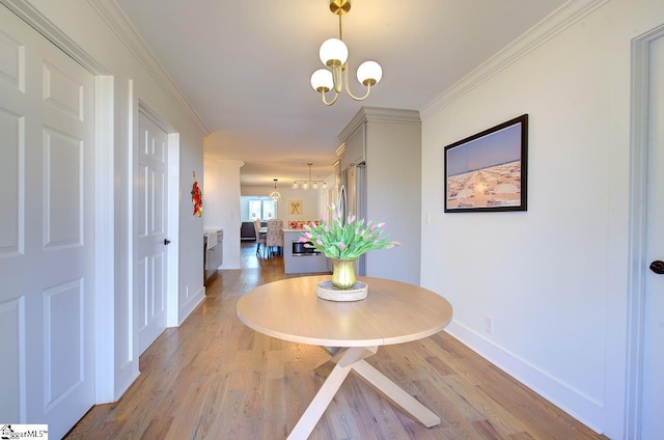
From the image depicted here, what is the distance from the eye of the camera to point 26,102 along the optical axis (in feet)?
4.02

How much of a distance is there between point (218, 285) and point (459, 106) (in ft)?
13.6

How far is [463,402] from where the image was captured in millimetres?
1749

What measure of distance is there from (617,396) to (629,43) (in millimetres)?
1695

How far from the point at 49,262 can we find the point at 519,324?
273 centimetres

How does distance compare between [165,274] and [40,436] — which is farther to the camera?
[165,274]

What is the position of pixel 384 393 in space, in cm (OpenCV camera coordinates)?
(29, 97, 163)

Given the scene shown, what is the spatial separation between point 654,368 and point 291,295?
5.65ft

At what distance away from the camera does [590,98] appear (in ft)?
5.14

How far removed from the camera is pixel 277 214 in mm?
12195

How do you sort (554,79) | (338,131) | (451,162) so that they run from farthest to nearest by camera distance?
1. (338,131)
2. (451,162)
3. (554,79)

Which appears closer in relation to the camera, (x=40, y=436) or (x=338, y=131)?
(x=40, y=436)

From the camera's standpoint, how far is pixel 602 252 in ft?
4.97

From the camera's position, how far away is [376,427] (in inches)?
60.4

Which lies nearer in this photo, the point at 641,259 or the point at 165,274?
the point at 641,259

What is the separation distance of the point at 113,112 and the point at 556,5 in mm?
2594

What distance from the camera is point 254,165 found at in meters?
7.01

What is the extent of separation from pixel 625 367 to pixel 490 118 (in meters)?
1.74

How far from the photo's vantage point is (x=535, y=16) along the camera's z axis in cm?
172

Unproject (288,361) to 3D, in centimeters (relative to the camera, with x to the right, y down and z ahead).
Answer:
(-33, 109, 227)

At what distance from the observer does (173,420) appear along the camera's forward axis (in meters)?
1.59

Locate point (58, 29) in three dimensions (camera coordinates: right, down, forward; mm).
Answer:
(-1224, -853, 1316)

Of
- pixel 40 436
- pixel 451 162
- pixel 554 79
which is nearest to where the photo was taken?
pixel 40 436
